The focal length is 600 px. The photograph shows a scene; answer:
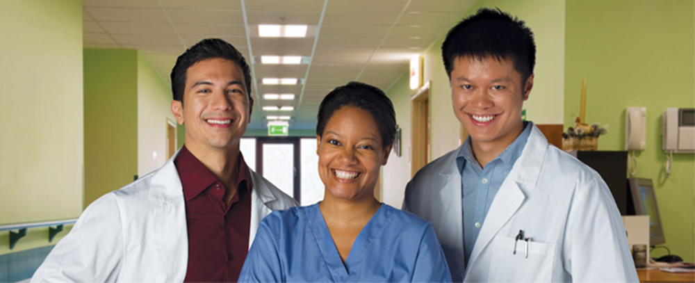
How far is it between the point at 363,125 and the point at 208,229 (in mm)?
610

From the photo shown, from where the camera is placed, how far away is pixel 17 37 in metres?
3.80

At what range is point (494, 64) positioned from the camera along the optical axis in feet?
5.85

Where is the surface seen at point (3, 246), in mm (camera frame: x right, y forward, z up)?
(-2079, 3592, -633)

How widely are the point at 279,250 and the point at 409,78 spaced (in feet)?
27.2

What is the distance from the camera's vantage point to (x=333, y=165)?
1.60 meters

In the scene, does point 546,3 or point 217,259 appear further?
point 546,3

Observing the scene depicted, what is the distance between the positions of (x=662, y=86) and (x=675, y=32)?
37 centimetres

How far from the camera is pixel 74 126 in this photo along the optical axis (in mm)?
4898

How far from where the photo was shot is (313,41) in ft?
24.0

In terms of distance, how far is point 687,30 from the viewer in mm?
3980

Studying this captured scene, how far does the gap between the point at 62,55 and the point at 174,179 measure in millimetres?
3350

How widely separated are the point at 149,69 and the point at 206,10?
3477 millimetres

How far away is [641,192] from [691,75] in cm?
97

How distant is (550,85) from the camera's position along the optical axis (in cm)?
409

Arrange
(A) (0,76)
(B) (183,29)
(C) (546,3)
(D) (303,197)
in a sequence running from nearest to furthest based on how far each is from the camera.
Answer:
(A) (0,76) → (C) (546,3) → (B) (183,29) → (D) (303,197)

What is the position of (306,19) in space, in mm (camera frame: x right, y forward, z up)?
(-433, 6234, 1282)

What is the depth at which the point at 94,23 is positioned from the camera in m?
6.35

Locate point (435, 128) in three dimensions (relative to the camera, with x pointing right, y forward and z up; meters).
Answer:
(1.11, 7.54, 0.16)

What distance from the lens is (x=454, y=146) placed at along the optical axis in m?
6.55

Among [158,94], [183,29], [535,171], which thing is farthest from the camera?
[158,94]

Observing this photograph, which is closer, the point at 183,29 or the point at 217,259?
the point at 217,259

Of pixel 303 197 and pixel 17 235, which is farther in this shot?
pixel 303 197
